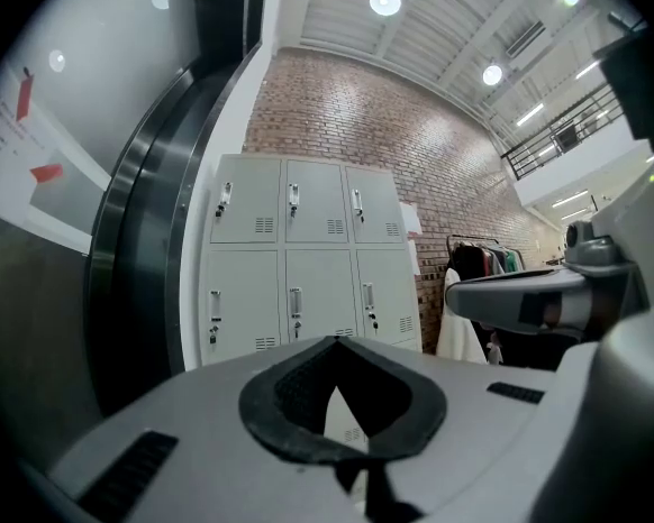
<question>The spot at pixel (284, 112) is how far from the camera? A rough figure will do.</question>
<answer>Roughly 125 cm.</answer>
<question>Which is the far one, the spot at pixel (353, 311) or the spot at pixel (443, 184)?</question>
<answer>The spot at pixel (443, 184) is farther.</answer>
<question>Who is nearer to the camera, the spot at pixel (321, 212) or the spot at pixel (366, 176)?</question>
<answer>I'd say the spot at pixel (321, 212).</answer>
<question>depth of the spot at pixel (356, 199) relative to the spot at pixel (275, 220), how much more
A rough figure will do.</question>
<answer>Around 11 cm deeper.</answer>
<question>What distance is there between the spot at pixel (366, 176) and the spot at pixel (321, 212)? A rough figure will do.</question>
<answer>Around 34 cm, point to point.</answer>
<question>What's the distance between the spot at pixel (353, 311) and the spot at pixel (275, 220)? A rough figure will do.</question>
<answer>It's about 47 cm.</answer>
